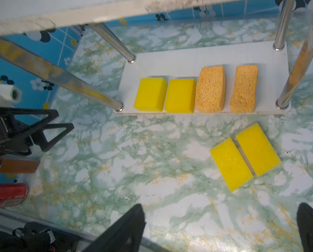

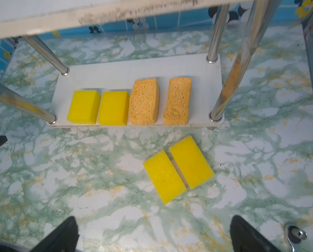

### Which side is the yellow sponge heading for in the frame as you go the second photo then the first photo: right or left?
right

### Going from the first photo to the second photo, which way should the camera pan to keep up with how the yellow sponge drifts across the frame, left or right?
left

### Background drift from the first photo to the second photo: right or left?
left

